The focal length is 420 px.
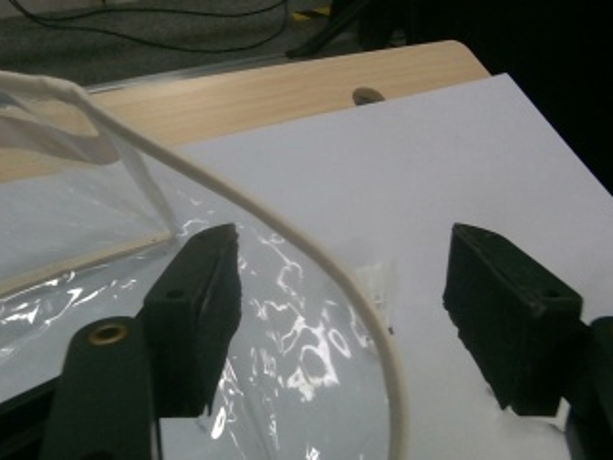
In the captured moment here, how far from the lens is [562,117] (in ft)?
3.34

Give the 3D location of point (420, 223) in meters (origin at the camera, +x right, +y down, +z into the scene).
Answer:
(0.122, -0.007, 0.448)

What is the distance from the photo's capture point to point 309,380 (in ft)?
1.11

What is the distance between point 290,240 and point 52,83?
0.12 meters

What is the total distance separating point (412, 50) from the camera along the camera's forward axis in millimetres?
629

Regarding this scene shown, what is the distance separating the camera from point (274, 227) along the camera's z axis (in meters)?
0.16

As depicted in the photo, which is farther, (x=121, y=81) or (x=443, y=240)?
(x=121, y=81)

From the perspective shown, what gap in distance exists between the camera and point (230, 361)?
0.33m

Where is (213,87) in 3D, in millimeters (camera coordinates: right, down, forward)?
(-109, -167, 482)

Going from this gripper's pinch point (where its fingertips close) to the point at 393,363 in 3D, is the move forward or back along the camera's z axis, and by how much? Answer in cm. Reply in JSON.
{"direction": "forward", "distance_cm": 2.7}

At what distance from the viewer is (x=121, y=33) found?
133.6cm

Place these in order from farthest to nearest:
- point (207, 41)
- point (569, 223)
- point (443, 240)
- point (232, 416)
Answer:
point (207, 41)
point (569, 223)
point (443, 240)
point (232, 416)

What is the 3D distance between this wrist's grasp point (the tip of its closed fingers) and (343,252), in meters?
0.29

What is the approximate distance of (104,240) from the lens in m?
0.34

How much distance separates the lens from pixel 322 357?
0.35 metres

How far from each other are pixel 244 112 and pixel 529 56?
962 millimetres

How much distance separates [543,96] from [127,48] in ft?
4.04

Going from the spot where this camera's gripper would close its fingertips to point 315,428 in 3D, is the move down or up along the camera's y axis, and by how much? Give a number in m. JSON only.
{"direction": "down", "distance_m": 0.148}

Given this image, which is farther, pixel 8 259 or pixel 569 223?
pixel 569 223

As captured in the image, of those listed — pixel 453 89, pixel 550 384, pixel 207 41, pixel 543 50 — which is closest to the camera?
pixel 550 384

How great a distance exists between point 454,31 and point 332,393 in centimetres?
137.1

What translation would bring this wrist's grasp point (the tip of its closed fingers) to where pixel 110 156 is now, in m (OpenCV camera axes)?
(-0.111, -0.044, 0.099)

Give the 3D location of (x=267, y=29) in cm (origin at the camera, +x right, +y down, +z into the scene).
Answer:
(-14.8, -75.2, 154.7)

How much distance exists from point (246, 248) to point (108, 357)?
31.6cm

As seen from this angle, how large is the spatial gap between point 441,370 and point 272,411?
0.16 meters

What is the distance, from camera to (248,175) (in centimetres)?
41.2

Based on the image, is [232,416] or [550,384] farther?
[232,416]
